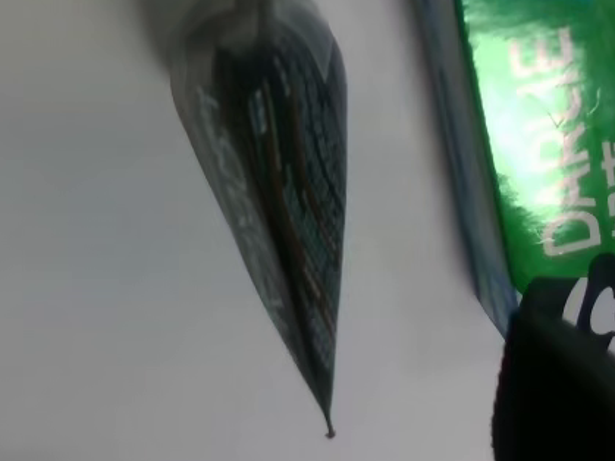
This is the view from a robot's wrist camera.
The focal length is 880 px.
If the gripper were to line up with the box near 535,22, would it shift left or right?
The box near 535,22? right.
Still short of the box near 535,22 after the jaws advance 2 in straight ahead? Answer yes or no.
Yes
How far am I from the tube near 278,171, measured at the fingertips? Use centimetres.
approx 5.1 cm
